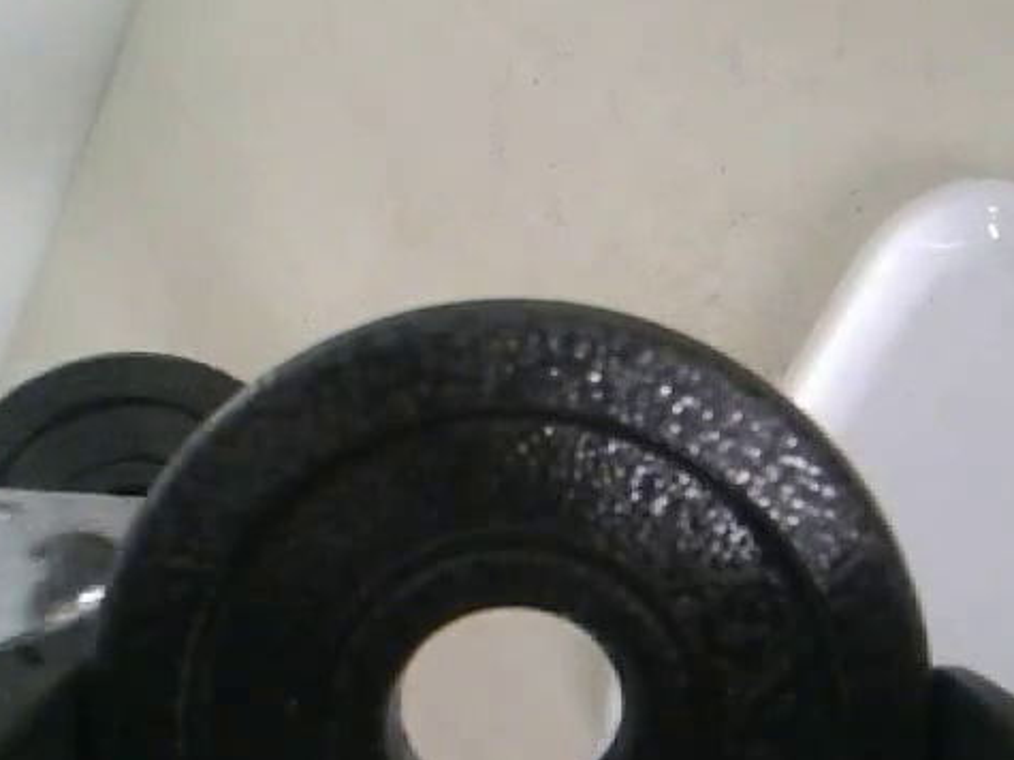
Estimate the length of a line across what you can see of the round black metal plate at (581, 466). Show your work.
Physical size ≈ 7.0 cm
Edges: (100, 658), (924, 653)
Apparent size = √((924 - 100)² + (658 - 653)²) = 824 px
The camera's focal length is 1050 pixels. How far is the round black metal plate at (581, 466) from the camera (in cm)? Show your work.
Depth = focal length × physical size / apparent size = 1050 × 7.0 / 824 = 8.9 cm
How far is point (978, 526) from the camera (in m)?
0.261
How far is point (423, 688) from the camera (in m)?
0.404
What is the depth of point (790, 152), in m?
0.325
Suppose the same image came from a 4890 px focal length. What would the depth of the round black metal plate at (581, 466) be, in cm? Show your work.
Depth = focal length × physical size / apparent size = 4890 × 7.0 / 824 = 41.5 cm
